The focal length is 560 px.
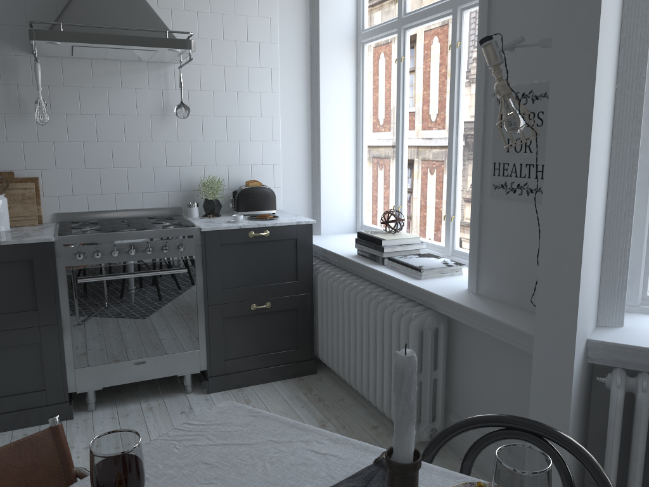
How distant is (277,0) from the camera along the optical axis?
388 cm

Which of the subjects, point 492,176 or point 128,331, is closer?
point 492,176

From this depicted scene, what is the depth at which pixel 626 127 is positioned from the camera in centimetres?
197

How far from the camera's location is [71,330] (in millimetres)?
3091

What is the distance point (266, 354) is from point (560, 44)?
2539 millimetres

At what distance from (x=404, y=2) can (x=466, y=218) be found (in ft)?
4.72

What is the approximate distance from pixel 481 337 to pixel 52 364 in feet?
7.45

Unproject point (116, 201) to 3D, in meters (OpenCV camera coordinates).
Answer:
(-1.35, -0.27, 3.65)

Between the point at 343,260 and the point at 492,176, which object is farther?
the point at 343,260

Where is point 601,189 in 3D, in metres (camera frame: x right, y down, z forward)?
(0.95, -0.18, 1.93)

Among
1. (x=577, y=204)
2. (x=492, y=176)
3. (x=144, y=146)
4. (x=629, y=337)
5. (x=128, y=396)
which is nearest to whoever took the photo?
(x=577, y=204)

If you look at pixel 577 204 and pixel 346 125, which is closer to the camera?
pixel 577 204

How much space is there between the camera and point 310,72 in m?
4.06

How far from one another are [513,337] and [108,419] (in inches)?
88.8

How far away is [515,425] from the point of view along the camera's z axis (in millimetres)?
1257

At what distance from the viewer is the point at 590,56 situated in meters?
1.67

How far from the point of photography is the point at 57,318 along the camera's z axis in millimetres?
3050

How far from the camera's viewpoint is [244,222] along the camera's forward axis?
11.5ft

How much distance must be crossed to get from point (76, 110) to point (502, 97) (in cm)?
265

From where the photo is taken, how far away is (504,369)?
244cm

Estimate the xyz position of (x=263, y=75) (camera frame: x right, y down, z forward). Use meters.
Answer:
(-0.43, -1.17, 3.92)

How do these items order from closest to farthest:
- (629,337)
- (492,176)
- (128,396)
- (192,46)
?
(629,337) → (492,176) → (192,46) → (128,396)

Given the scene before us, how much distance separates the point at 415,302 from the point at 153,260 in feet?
4.92
